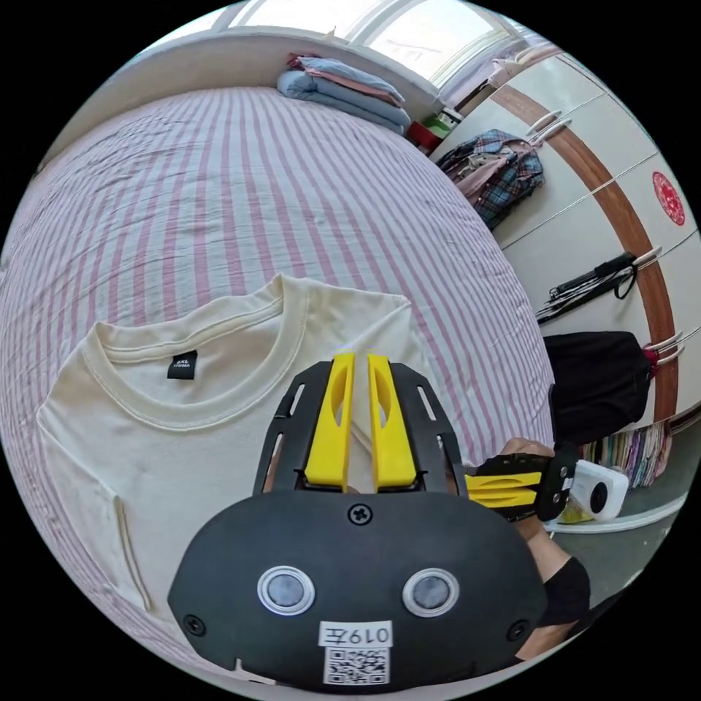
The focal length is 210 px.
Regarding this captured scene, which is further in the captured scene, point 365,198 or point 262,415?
point 365,198

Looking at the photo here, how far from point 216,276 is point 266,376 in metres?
0.158

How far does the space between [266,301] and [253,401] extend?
0.426ft

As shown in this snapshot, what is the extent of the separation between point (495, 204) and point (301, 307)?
1.755 metres

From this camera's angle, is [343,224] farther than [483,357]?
No

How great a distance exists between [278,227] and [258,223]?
36 millimetres

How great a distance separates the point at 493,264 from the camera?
0.655 meters

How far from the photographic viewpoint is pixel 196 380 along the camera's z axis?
0.192 meters

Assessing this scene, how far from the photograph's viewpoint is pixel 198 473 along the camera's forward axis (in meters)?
0.167

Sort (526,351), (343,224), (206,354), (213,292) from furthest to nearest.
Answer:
(526,351) → (343,224) → (213,292) → (206,354)

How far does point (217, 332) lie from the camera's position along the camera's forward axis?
199mm

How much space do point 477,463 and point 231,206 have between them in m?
0.692

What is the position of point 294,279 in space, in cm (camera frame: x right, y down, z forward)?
(-7.9, -10.2, 26.2)

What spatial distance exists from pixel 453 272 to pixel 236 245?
0.516 m

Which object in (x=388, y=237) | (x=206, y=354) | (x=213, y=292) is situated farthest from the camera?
(x=388, y=237)

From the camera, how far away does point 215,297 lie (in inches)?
8.95

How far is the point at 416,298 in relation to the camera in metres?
0.396

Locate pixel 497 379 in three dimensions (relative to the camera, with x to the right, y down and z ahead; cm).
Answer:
(37.5, 6.5, 45.6)

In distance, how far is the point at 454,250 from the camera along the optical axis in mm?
549

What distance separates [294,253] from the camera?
30.5cm

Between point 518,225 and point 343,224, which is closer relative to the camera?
point 343,224

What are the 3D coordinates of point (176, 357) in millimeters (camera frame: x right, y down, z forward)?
(-210, 4, 190)

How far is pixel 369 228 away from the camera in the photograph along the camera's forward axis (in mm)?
399
